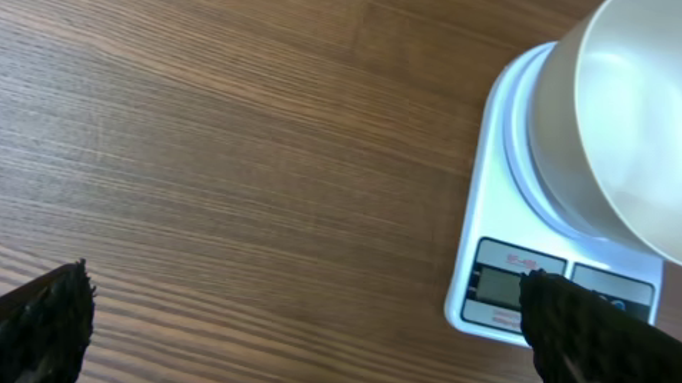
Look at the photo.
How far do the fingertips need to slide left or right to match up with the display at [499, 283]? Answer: right: 4.6 inches
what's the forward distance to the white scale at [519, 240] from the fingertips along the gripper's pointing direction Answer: around 6.7 inches
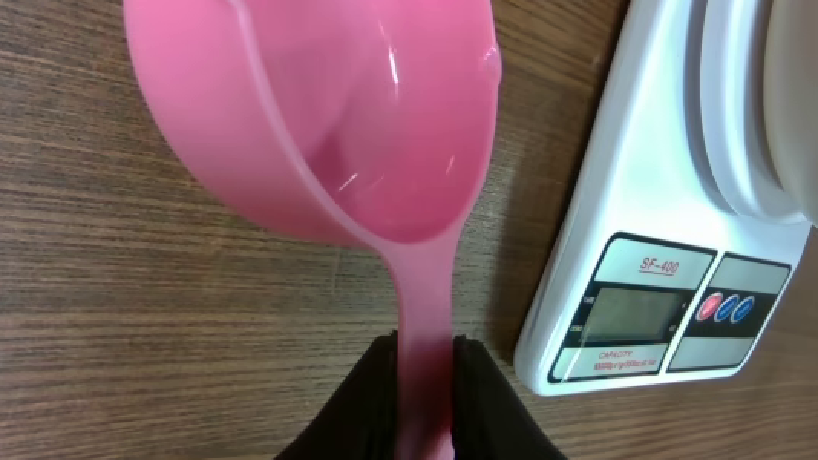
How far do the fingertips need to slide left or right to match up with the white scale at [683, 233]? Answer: right: 3.5 inches
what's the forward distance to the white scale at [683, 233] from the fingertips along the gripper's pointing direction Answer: around 3.0 inches
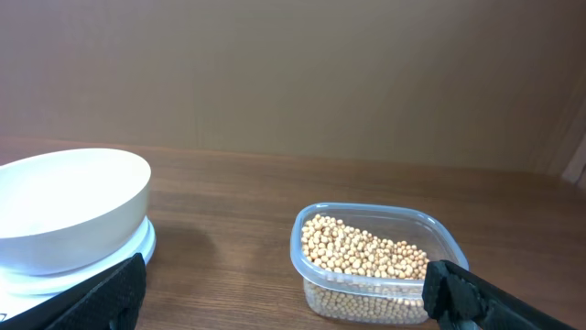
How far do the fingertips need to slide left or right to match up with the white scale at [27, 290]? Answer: left: 9.1 inches
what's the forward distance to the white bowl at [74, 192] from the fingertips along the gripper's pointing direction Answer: around 9.5 inches
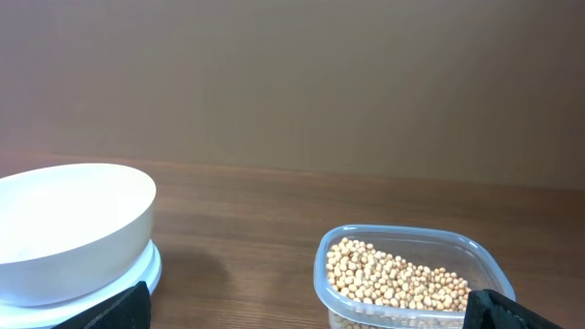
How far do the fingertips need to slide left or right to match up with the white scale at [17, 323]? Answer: left: 9.1 inches
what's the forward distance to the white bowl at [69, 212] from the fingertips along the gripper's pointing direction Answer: around 9.5 inches
